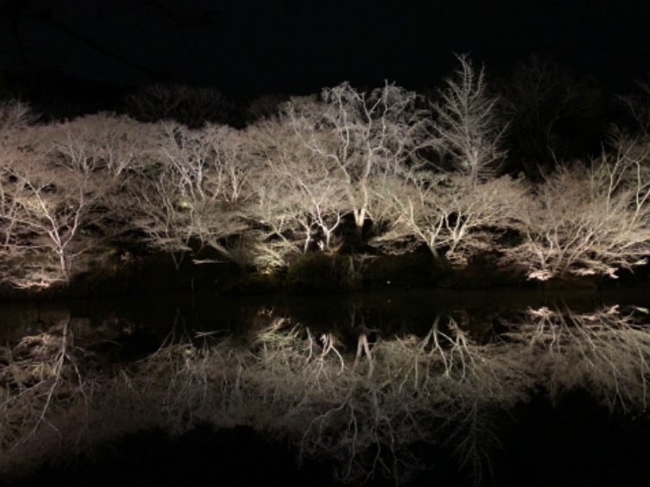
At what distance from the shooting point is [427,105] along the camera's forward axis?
34.6 meters

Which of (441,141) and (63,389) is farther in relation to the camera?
(441,141)

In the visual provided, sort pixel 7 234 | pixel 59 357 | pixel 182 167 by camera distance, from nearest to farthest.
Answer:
pixel 59 357
pixel 7 234
pixel 182 167

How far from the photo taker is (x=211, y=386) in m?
9.35

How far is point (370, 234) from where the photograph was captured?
89.8 feet

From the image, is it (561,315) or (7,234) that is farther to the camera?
(7,234)

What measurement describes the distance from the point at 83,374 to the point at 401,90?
1880cm

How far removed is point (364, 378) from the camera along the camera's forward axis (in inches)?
373

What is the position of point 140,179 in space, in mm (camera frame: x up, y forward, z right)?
(3170, 25708, -9061)

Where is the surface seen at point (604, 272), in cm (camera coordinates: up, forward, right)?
(-122, 2157, 1166)

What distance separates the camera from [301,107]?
87.0 ft

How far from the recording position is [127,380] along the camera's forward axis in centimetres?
988

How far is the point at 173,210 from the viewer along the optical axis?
24.3m

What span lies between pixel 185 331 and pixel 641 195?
822 inches

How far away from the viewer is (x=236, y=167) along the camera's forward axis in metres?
26.1

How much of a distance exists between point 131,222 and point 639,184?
2219cm

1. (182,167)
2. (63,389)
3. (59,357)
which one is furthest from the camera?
(182,167)

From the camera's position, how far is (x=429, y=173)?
24094mm

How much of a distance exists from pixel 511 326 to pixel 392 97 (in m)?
13.7

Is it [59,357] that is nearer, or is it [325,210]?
[59,357]

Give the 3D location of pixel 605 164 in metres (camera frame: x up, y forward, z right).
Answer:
(3.43, 22.43, 12.16)

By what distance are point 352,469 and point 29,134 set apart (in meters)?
22.1

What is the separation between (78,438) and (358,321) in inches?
406
